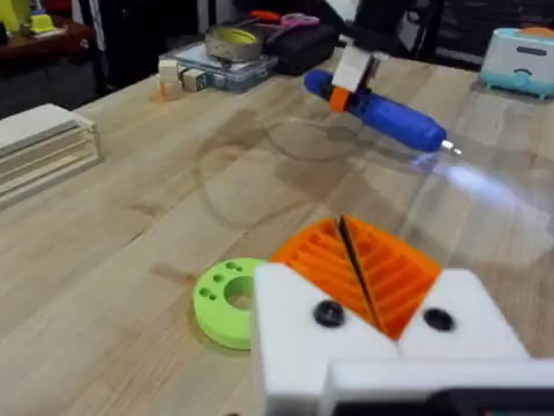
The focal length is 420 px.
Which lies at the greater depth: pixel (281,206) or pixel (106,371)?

Pixel (281,206)

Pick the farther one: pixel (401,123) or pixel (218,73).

Pixel (218,73)

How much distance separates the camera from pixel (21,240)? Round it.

Approximately 41 cm

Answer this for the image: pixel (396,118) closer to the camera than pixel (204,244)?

No

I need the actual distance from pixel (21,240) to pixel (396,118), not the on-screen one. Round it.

Approximately 46 cm

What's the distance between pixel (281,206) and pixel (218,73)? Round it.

Approximately 36 cm

